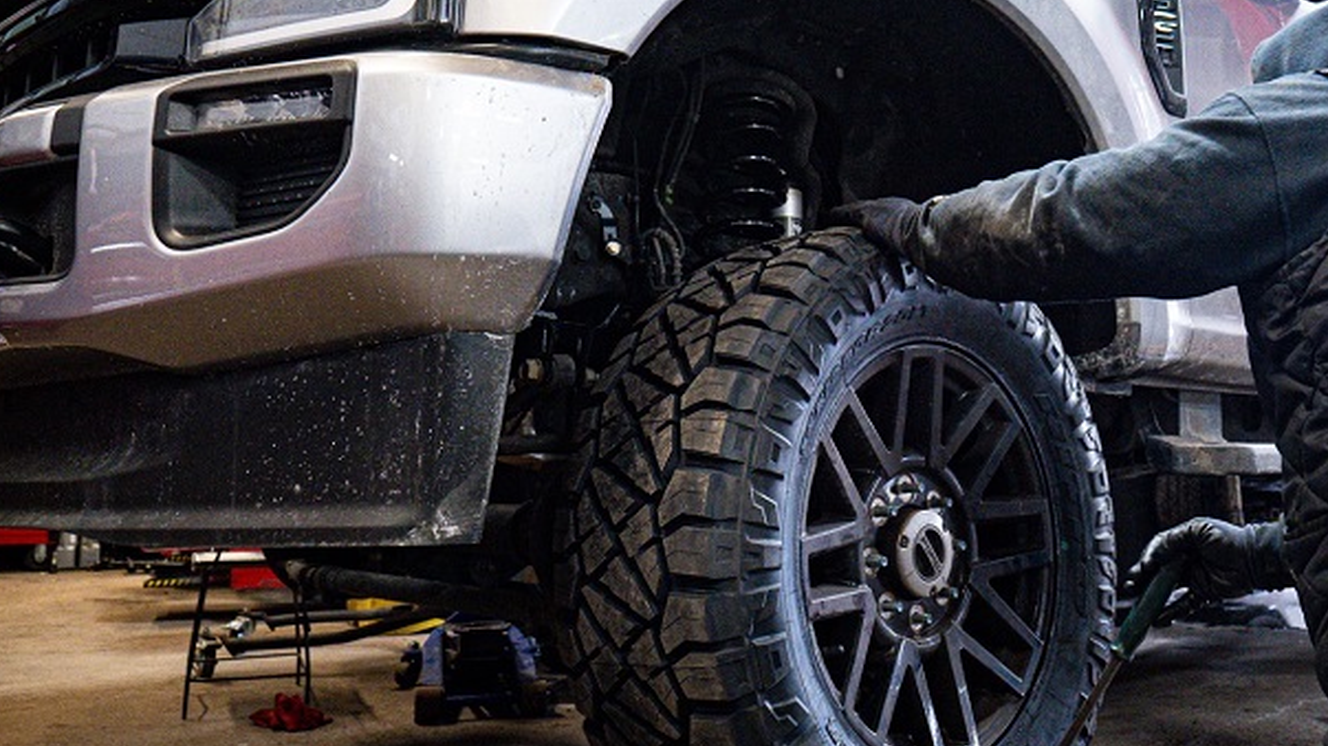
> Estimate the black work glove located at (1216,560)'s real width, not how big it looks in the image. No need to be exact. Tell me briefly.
Around 0.1 m across.
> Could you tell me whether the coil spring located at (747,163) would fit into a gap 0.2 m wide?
yes
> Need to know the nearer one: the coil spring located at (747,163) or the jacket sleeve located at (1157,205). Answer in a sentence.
That would be the jacket sleeve.
